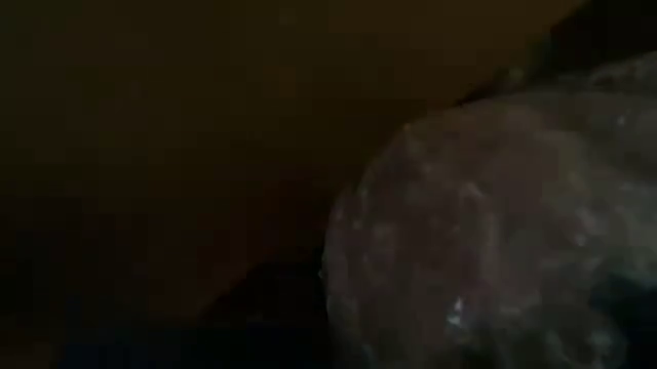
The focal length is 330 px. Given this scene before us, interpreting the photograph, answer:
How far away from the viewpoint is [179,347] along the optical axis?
3.5cm

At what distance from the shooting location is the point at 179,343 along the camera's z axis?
0.116ft
